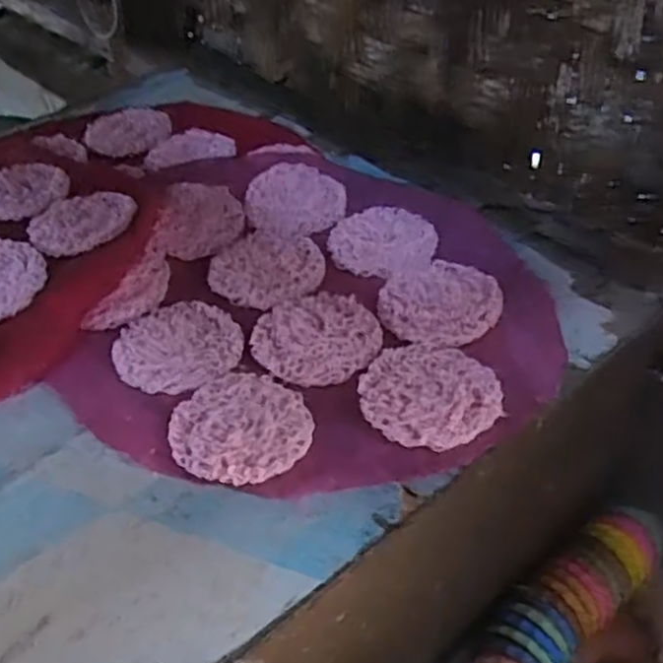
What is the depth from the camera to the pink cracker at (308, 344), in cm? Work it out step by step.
Opposite edges: (249, 340), (383, 340)
Actual size across the line of sight ≈ 8.6 cm
Size in the image = 383 - 249 = 134 px
Focal length ≈ 750 px
Distance = focal length × actual size / size in the image = 750 × 8.6 / 134 = 48.1 cm
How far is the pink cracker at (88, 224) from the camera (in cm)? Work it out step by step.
Opposite edges: (29, 242), (136, 204)
Actual size across the line of sight ≈ 8.7 cm
Size in the image = √((136 - 29)² + (242 - 204)²) = 114 px
Distance = focal length × actual size / size in the image = 750 × 8.7 / 114 = 57.2 cm
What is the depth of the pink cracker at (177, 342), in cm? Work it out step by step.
Opposite edges: (110, 350), (243, 349)
Actual size across the line of sight ≈ 8.6 cm
Size in the image = √((243 - 110)² + (350 - 349)²) = 133 px
Distance = focal length × actual size / size in the image = 750 × 8.6 / 133 = 48.5 cm
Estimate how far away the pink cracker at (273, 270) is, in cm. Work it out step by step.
Opposite edges: (211, 289), (320, 248)
Actual size across the line of sight ≈ 8.3 cm
Size in the image = √((320 - 211)² + (289 - 248)²) = 116 px
Distance = focal length × actual size / size in the image = 750 × 8.3 / 116 = 53.7 cm
